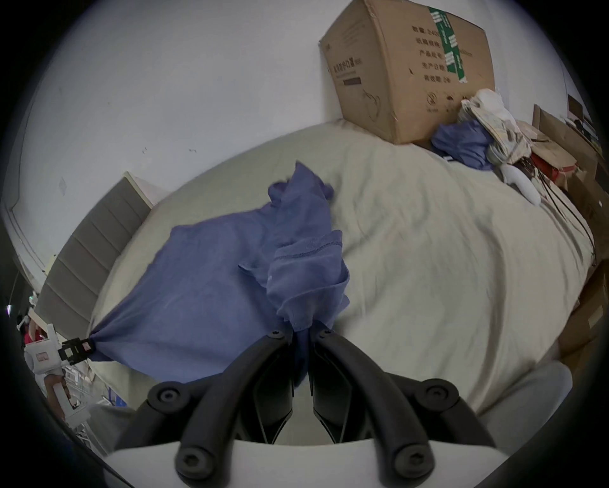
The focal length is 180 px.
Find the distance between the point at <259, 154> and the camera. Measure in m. 0.751 meters.
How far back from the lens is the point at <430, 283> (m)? 0.179 meters.
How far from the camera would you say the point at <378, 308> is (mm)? 185 millimeters.
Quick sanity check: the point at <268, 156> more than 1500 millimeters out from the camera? No.
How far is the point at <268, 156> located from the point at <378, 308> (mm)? 693 millimeters.
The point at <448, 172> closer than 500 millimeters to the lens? Yes.
